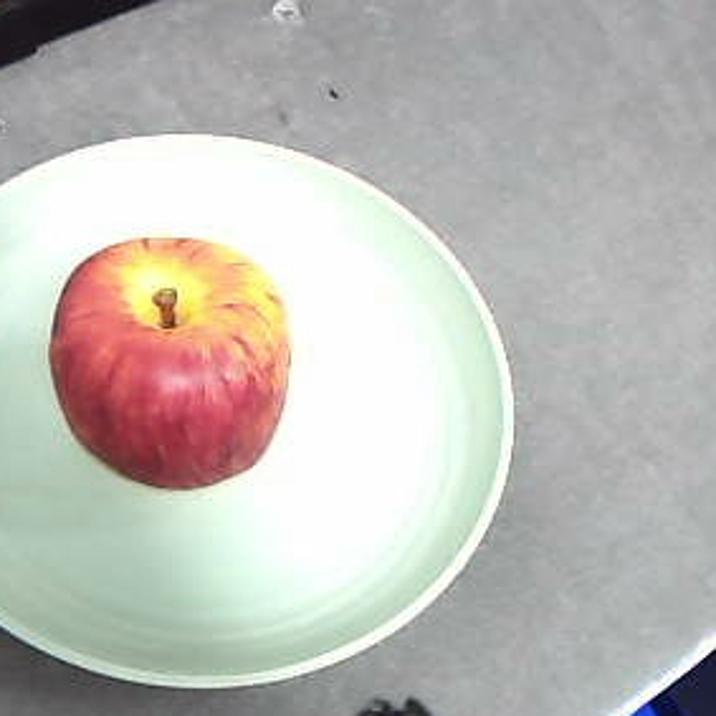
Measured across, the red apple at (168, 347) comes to 3 in.
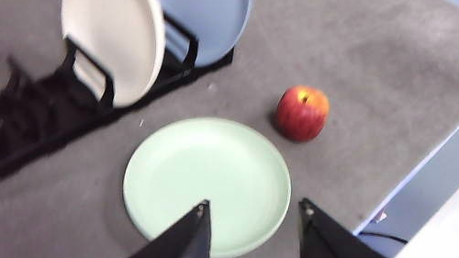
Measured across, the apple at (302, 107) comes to 3 in.
